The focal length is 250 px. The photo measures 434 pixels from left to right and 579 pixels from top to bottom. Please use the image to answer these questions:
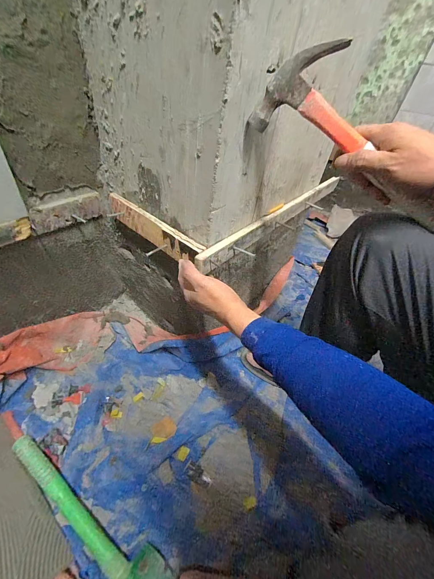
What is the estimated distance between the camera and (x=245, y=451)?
560 millimetres

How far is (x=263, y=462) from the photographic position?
55.0cm

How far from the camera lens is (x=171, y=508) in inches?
18.12

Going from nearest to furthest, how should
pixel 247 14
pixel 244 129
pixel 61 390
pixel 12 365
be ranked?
1. pixel 247 14
2. pixel 244 129
3. pixel 12 365
4. pixel 61 390

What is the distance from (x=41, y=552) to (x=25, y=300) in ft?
1.498

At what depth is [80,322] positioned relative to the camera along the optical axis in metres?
0.674

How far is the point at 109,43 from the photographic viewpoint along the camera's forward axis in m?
0.362

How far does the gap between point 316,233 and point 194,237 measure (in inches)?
42.85

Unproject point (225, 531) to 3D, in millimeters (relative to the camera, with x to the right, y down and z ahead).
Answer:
(12, 429, 448)

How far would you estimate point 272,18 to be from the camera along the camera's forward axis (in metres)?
0.291

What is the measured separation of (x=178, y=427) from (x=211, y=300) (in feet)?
1.228

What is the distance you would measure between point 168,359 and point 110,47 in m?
0.640

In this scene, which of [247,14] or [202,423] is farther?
[202,423]

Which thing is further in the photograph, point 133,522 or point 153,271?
point 153,271

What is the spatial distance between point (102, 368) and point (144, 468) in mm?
254

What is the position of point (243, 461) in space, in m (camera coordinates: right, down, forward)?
(0.053, 0.370, 0.546)

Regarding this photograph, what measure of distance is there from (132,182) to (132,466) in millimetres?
579

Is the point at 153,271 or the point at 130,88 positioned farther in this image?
the point at 153,271

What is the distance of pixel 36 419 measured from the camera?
0.522 metres

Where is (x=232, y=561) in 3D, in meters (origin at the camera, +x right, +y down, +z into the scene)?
(0.022, 0.446, 0.418)

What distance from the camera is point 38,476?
0.424 meters

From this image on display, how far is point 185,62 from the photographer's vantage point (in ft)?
0.992

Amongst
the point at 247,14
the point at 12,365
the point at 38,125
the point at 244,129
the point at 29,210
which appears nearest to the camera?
the point at 247,14
